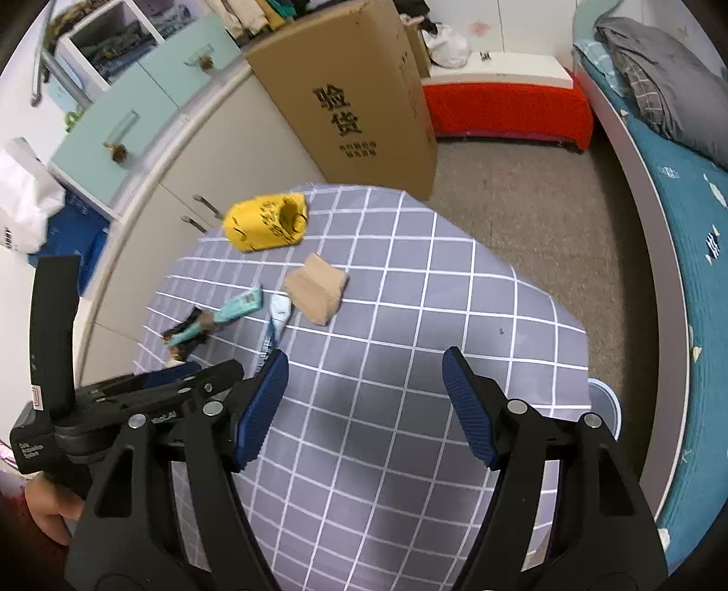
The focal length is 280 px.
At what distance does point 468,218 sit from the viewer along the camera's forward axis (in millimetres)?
1042

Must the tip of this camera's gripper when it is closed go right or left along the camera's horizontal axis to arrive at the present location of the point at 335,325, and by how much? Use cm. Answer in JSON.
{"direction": "left", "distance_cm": 2.9}

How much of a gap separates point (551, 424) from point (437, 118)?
4.276 ft

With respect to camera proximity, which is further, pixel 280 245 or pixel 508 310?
pixel 280 245

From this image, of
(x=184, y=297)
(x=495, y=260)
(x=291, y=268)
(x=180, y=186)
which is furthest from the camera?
(x=180, y=186)

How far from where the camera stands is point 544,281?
2.748 feet

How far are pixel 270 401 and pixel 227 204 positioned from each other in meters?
0.815

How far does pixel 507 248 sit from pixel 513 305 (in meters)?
0.848

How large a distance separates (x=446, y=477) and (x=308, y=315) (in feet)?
0.578

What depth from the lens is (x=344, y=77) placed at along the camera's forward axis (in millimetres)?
682

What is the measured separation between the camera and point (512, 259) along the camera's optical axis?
0.912 m

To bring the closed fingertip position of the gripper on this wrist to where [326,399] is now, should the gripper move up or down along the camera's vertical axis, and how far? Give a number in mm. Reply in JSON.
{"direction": "down", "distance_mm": 64}

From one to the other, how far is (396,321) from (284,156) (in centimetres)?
93.6

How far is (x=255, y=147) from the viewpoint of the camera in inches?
31.96

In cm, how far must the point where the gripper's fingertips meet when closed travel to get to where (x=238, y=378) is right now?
10.6

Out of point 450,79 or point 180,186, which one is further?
point 450,79

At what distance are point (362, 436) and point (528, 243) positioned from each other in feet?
3.181

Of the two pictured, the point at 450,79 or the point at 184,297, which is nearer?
the point at 184,297

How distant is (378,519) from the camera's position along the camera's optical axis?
16.0 cm

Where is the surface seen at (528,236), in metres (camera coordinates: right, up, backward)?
(0.606, 0.166, -0.927)

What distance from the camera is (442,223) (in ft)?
0.827

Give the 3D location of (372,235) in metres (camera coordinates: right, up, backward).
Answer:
(0.005, 0.044, -0.274)

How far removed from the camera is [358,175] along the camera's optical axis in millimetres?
1109

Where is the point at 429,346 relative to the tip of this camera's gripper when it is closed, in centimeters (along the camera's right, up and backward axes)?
(4.7, -1.5, -8.1)

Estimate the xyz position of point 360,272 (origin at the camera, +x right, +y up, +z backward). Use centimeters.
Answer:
(-0.6, 0.7, -26.1)

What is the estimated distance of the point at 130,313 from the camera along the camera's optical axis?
19.50 inches

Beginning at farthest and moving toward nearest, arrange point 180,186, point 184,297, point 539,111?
point 539,111 → point 180,186 → point 184,297
